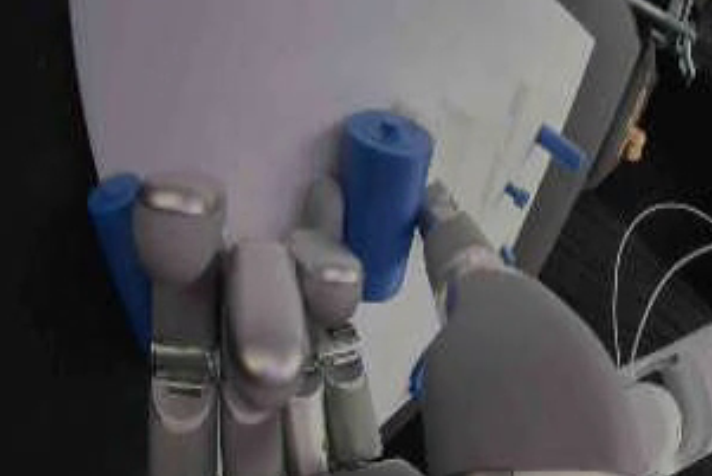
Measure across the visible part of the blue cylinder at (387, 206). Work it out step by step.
Actual size ≈ 2.8 cm
Edges: (346, 206), (419, 206)
Apparent size = 419 - 346 = 73 px
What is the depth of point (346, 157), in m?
0.110
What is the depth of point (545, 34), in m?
0.172
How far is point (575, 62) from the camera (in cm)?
23.5
